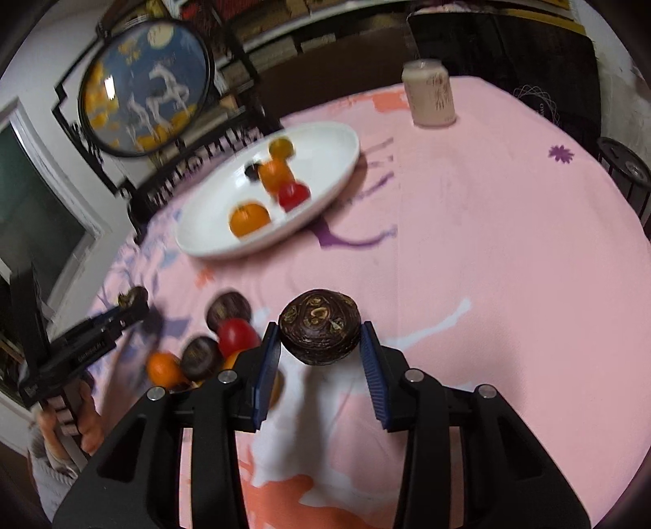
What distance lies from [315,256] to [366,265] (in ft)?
0.16

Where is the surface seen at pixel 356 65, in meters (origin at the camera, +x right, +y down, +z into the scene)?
(0.141, -0.834, 0.791)

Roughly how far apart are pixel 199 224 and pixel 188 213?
28 mm

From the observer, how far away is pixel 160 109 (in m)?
0.34

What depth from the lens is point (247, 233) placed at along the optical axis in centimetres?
22.5

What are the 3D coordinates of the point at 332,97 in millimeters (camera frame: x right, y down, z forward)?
(45, -743, 922)

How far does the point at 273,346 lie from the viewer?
0.10 meters

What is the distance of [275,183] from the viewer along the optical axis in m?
0.25

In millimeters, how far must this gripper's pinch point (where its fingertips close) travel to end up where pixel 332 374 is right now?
34

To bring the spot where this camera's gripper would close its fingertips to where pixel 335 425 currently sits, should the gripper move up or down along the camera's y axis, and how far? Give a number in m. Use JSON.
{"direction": "down", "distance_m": 0.056}

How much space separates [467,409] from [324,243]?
0.18 m

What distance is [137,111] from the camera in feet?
1.04

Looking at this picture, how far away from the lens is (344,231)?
21.6cm

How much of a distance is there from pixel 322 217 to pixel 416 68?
0.23m

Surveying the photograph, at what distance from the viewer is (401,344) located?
14.0 cm

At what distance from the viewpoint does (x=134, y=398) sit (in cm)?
18.6

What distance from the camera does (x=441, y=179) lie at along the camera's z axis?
0.21 meters

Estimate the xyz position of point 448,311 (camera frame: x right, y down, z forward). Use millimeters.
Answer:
(78, 28, 138)

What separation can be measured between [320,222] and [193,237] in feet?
0.55

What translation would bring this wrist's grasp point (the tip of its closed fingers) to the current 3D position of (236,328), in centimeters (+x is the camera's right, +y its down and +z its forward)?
(-6.1, 0.8, 3.6)

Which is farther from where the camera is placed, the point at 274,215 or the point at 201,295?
the point at 274,215

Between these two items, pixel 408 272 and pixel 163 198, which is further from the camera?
pixel 163 198

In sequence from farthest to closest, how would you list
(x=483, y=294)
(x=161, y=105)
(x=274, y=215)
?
(x=161, y=105) → (x=274, y=215) → (x=483, y=294)

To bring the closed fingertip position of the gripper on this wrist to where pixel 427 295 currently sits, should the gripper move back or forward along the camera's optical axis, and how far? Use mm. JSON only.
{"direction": "forward", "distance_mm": 22}

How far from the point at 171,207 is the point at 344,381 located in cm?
49.6

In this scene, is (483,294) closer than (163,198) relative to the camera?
Yes

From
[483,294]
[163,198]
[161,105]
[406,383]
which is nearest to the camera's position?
[406,383]
